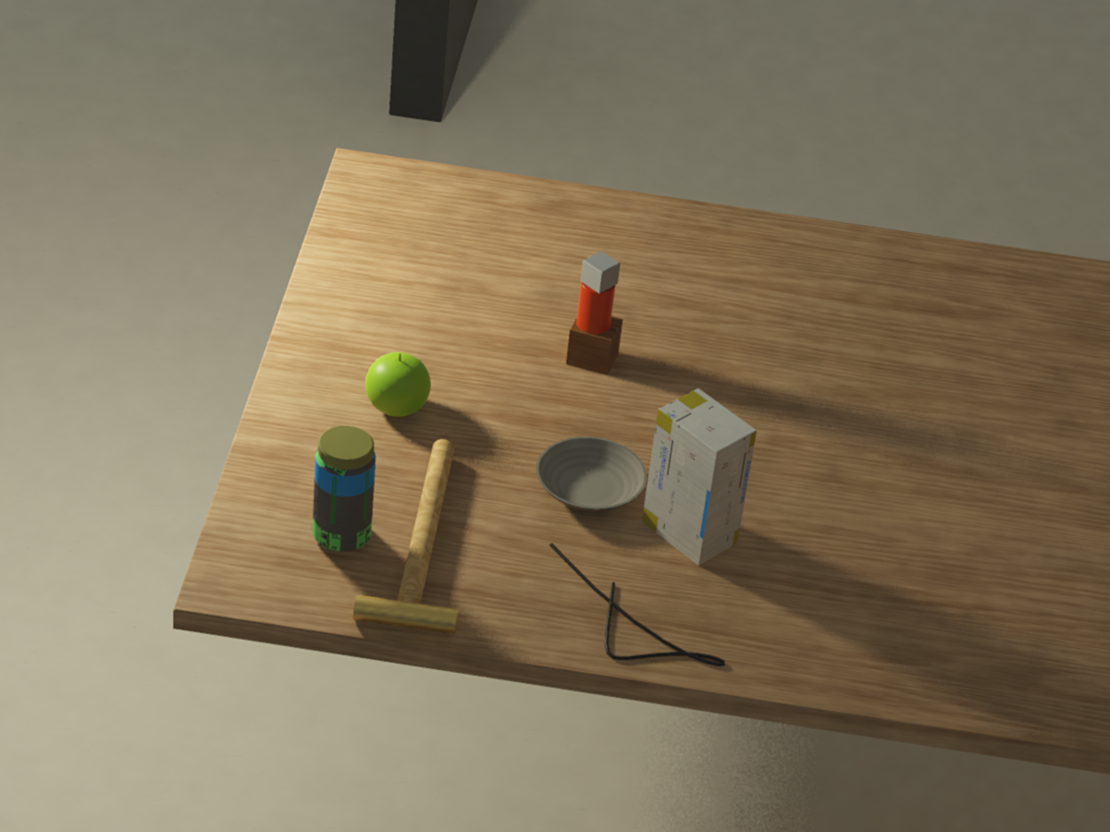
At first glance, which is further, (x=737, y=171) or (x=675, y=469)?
(x=737, y=171)

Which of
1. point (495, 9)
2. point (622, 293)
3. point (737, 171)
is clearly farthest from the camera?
point (495, 9)

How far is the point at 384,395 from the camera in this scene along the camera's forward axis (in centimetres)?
319.9

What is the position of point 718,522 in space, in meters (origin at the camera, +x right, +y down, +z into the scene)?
(0.181, 0.118, 3.064)

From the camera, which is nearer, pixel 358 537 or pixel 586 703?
pixel 358 537

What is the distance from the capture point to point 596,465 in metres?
3.196

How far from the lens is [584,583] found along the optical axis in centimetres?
304.5

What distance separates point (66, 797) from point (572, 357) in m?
0.999

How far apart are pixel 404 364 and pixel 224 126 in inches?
76.93

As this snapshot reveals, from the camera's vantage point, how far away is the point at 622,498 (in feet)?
10.332

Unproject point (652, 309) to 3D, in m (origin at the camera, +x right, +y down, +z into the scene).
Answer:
(0.122, -0.133, 3.447)

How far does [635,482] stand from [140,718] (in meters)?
1.048

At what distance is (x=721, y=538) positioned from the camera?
3.087 m

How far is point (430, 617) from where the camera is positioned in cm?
295.0

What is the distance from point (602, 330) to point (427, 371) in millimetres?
226

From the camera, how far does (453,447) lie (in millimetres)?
3180

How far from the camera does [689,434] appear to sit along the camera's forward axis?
300.3cm
